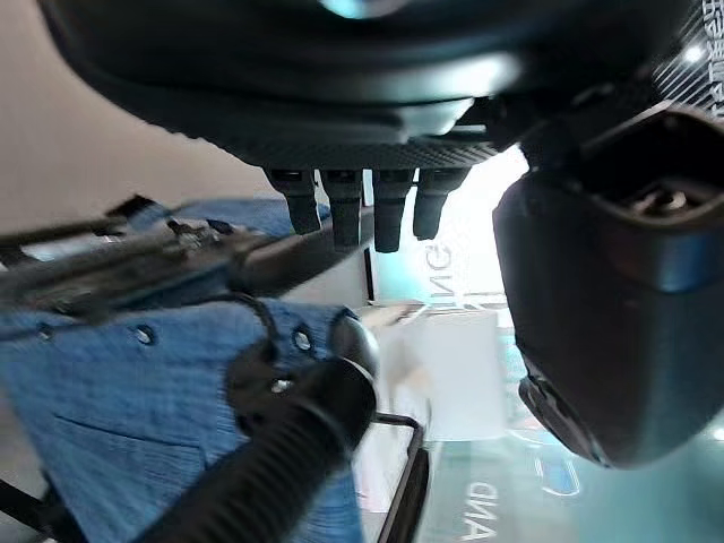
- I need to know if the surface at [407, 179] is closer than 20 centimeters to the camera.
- yes
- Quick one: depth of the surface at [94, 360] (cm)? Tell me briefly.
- In this image, the depth of the surface at [94, 360] is roughly 24.8 centimeters.
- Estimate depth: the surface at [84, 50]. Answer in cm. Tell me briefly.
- The surface at [84, 50] sits 4.4 centimeters from the camera.
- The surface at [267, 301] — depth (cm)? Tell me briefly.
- The distance between the lens and the surface at [267, 301] is 18.2 centimeters.
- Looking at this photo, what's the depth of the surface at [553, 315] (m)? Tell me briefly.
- The surface at [553, 315] sits 0.065 meters from the camera.
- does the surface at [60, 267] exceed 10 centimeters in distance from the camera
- yes
